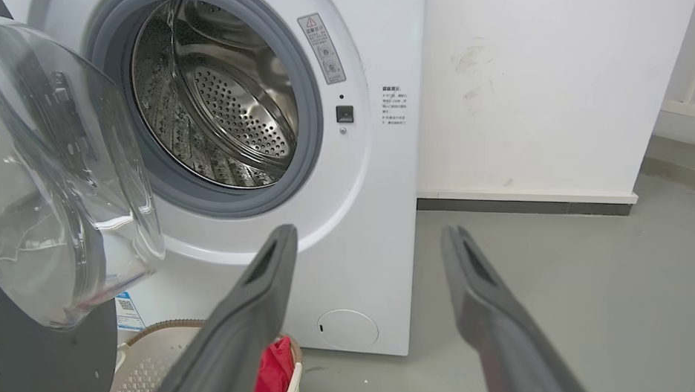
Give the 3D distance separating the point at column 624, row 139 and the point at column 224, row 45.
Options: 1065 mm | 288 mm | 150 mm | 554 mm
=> 1065 mm
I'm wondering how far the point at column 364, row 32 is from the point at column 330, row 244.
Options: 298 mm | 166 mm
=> 298 mm
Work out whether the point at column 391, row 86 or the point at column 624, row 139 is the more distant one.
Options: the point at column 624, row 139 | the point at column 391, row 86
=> the point at column 624, row 139
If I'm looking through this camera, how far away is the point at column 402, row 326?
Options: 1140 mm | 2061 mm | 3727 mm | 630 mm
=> 630 mm
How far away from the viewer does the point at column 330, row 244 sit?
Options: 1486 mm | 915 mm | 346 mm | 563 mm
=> 563 mm
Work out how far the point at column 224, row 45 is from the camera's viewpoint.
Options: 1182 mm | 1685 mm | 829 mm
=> 829 mm
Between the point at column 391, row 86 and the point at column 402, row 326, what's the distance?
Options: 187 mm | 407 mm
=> 407 mm
